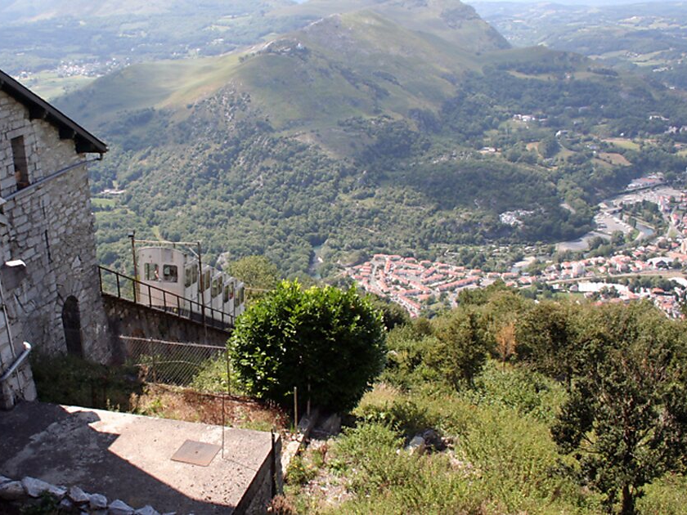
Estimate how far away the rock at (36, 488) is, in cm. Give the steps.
Endpoints: (21, 480), (48, 490)
Physical span ≈ 26.3 cm
Span in pixels = √((48 − 21)² + (490 − 480)²) = 29 px
Focal length ≈ 720 px
Distance from the camera = focal length × physical span ÷ span in pixels = 720 × 26.3 ÷ 29 = 653.0 cm
